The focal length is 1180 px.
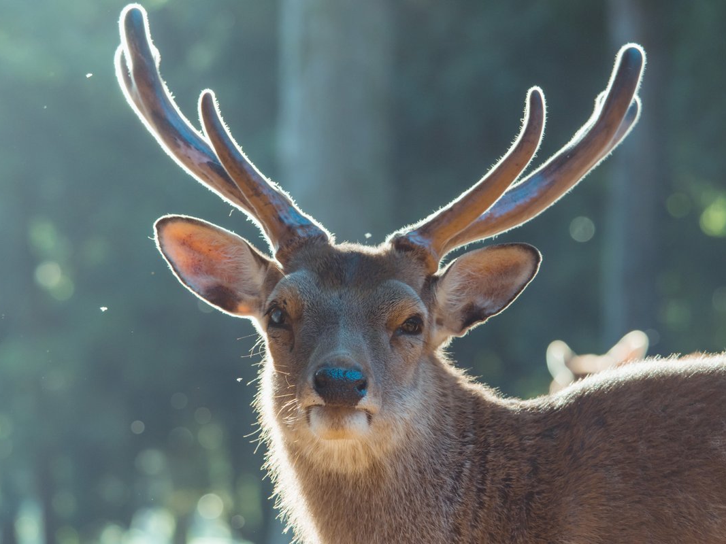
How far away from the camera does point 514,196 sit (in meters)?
5.20

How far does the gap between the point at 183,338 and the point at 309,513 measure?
80.9 feet

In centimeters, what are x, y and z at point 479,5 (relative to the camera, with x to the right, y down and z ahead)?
(244, -559, 2475)

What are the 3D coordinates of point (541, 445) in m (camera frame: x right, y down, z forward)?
(0.69, 0.67, 4.58)

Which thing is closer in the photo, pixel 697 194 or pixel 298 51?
pixel 298 51

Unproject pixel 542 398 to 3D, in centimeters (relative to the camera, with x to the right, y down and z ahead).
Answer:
(75, 53, 493)

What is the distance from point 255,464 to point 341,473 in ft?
83.8

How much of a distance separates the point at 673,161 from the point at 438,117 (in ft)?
16.2

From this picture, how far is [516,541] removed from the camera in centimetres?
439

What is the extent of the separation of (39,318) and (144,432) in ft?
12.9

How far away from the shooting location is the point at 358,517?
4.59 m

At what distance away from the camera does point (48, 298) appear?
30476 millimetres

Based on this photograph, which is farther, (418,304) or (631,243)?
(631,243)

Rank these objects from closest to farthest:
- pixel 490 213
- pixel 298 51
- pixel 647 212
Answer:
1. pixel 490 213
2. pixel 298 51
3. pixel 647 212

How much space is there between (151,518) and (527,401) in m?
31.9

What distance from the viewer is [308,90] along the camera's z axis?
645 inches

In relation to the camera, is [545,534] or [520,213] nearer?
[545,534]

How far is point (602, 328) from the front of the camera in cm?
2476

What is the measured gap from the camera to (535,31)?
23.3 meters

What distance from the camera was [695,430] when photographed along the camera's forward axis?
4.18 meters

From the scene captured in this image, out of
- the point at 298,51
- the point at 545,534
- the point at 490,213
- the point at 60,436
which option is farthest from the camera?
the point at 60,436

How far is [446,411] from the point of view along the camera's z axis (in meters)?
4.83

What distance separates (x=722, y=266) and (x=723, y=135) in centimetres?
313
